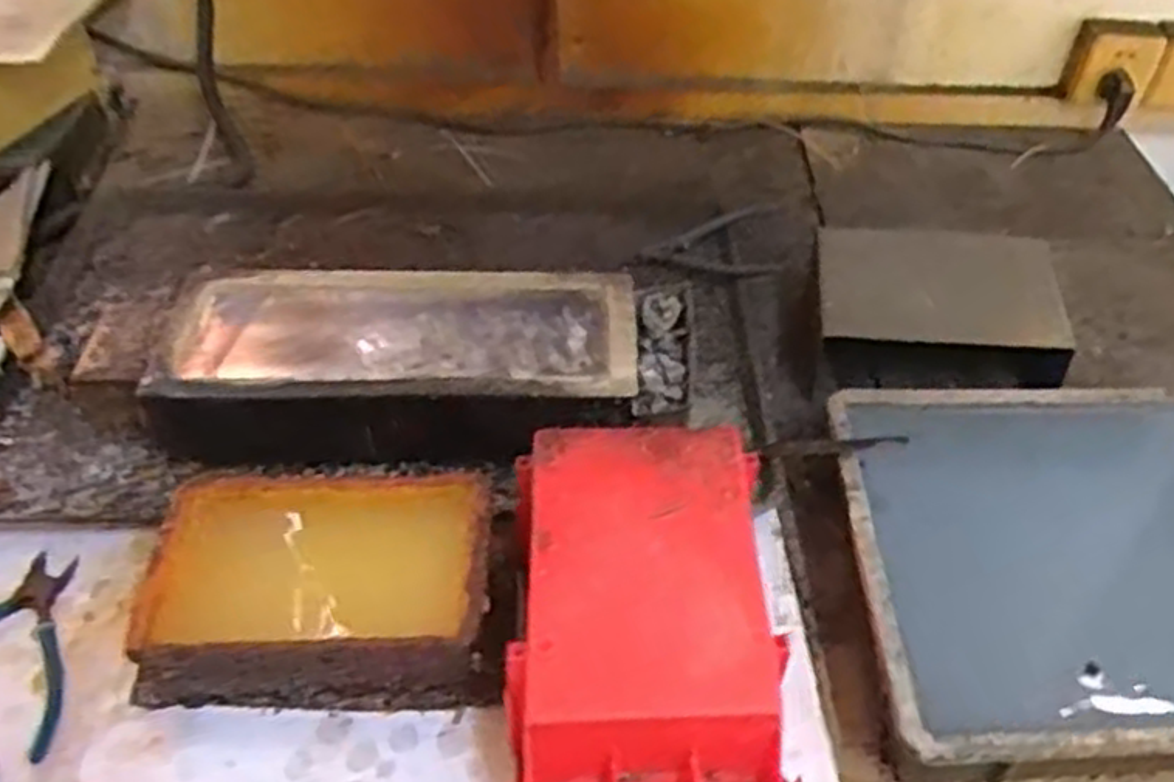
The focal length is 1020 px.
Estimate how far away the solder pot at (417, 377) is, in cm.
77.5
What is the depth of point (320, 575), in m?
0.628
